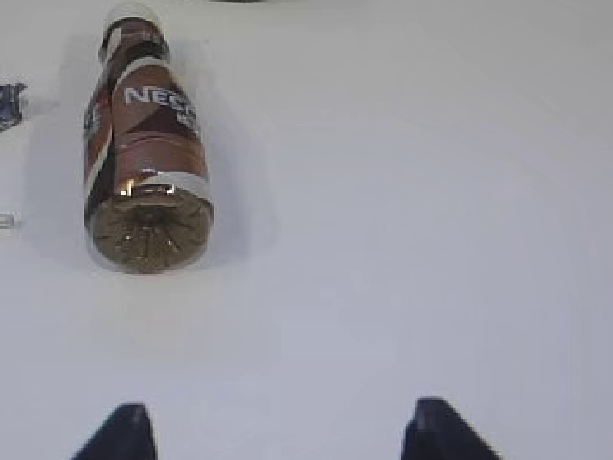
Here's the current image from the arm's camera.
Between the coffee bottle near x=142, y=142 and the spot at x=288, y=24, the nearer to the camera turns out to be the coffee bottle near x=142, y=142.
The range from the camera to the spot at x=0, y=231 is 0.412 m.
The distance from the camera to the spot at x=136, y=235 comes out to 0.382 m.
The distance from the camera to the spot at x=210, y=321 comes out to 0.388 m.
